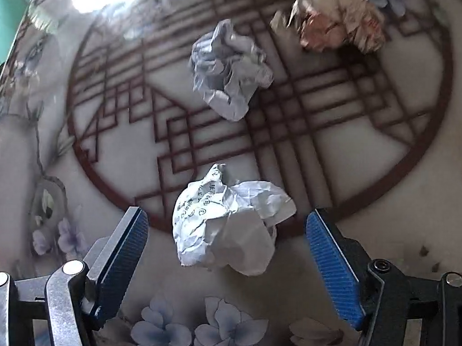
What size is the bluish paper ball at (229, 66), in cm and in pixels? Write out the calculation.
Real span ≈ 5.2 cm
Edges: (202, 99), (253, 39)
Span in the image = √((253 − 202)² + (99 − 39)²) = 79 px
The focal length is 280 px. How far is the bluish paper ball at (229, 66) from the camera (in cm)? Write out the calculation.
Distance = focal length × real span ÷ span in the image = 280 × 5.2 ÷ 79 = 18.4 cm
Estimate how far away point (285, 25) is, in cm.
21.9
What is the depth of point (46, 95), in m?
0.313
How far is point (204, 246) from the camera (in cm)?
11.4
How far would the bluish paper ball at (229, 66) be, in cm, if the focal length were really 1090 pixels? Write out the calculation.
Distance = focal length × real span ÷ span in the image = 1090 × 5.2 ÷ 79 = 71.7 cm
